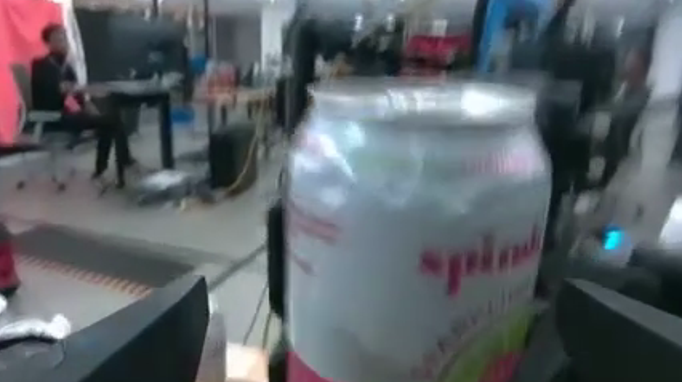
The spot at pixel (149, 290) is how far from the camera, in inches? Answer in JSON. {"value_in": 110.4}
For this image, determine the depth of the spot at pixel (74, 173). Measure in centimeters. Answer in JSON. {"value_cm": 492.4}
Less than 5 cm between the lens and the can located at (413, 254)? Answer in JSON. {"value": false}
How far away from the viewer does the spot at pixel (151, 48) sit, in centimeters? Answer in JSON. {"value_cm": 388.9}
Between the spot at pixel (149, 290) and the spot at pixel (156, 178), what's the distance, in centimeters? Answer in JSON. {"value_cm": 181.8}
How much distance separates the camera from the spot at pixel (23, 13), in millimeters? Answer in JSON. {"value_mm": 4853}
